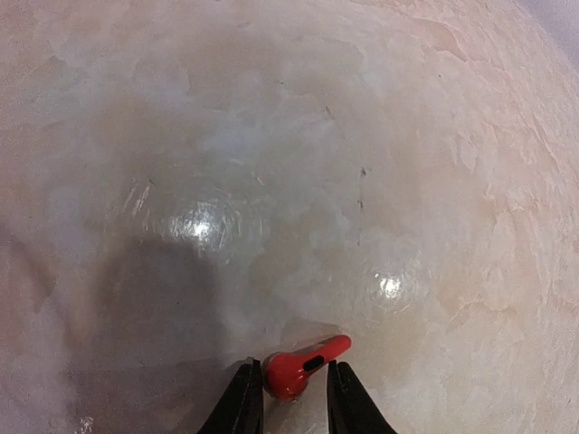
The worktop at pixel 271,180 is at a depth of 11.0 cm.
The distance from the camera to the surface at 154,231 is 9.4 cm.
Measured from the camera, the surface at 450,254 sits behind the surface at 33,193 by 5.1 cm.
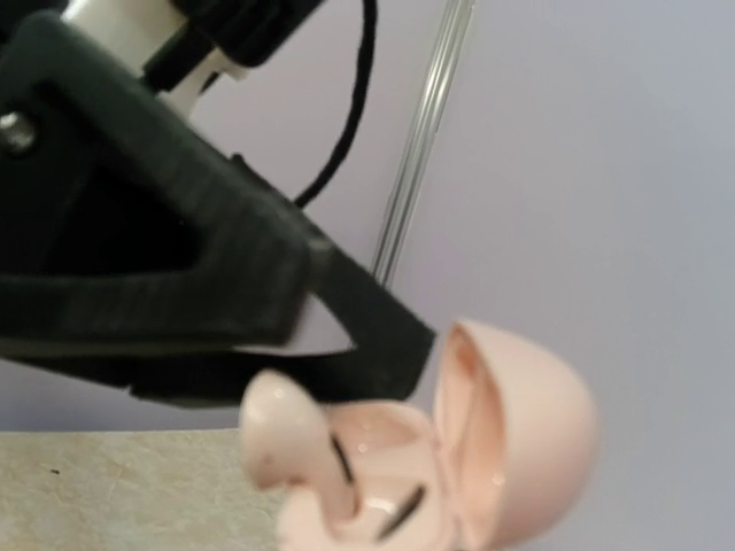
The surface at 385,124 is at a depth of 90.2 cm.
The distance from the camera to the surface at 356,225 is 93.1 cm.
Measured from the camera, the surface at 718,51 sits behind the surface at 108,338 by 50.9 cm.
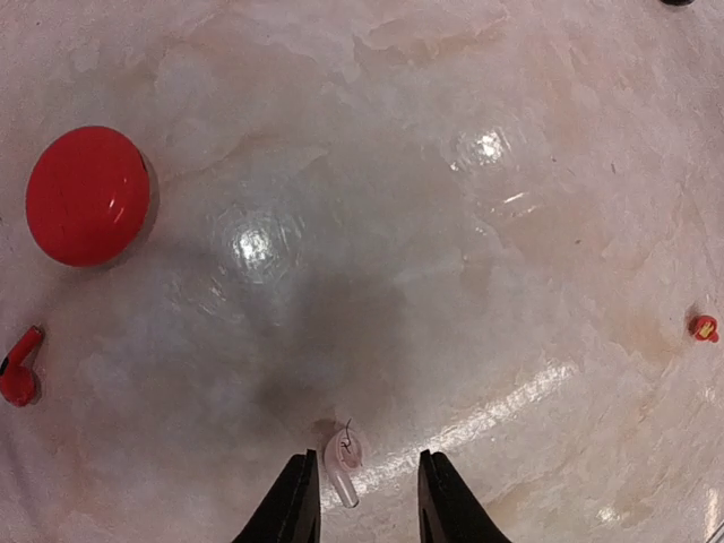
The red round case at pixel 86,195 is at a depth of 10.7 cm.
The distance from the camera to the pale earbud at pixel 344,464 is 13.6 cm.
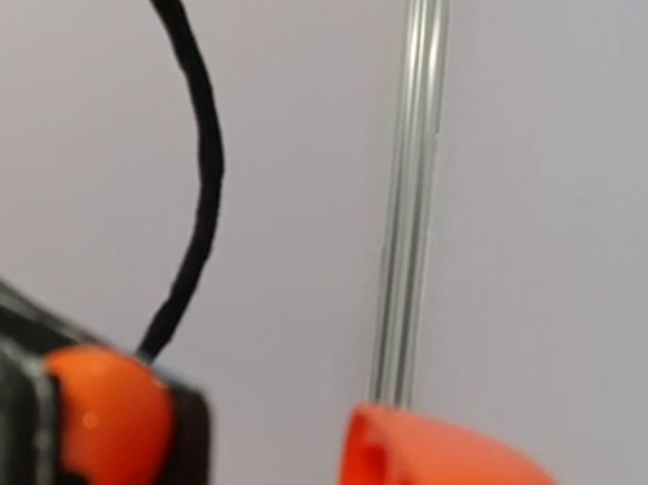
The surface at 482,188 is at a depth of 92.3 cm.
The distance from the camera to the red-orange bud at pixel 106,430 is 7.5 cm.
